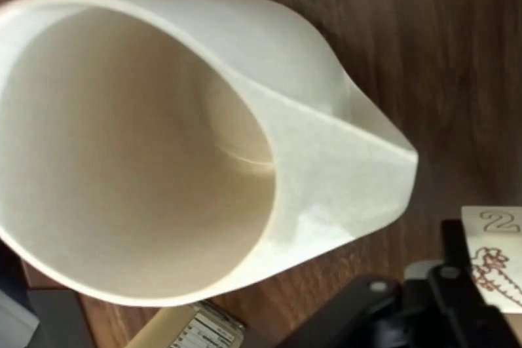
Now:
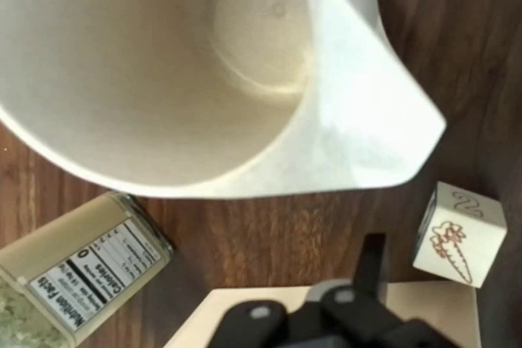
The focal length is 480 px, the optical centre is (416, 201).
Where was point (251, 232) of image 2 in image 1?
[304, 292]
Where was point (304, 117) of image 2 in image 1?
[283, 198]
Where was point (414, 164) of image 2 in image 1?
[402, 199]
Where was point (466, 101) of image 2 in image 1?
[448, 115]
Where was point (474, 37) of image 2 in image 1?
[435, 55]
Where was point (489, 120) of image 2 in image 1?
[477, 123]
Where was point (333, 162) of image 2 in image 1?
[324, 225]
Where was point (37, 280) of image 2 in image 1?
out of view
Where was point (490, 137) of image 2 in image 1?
[484, 139]
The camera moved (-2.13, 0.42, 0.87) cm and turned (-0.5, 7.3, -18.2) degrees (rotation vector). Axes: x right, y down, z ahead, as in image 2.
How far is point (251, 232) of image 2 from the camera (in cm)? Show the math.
Match in image 1: (304, 292)
Lens distortion: small
Without the rotation = (304, 292) rotated by (0.5, -7.3, 18.2) degrees = (215, 240)
Parallax in x = 215 - 251 = -36 px
Pixels from centre = 215 - 416 = -201 px
Depth = (focal length * move right - pixels from centre * move ahead) / parallax = (480 * (-2.13) - (-201) * 0.87) / (-36) = (-1022.4 - (-174.87)) / (-36) = -847.53 / (-36) = 23.5 cm
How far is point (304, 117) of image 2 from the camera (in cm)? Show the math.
Match in image 1: (283, 198)
Lens distortion: small
Without the rotation = (283, 198) rotated by (0.5, -7.3, 18.2) degrees = (224, 140)
Parallax in x = 224 - 304 = -80 px
Pixels from centre = 224 - 416 = -192 px
Depth = (focal length * move right - pixels from centre * move ahead) / parallax = (480 * (-2.13) - (-192) * 0.87) / (-80) = (-1022.4 - (-167.04)) / (-80) = -855.36 / (-80) = 10.7 cm
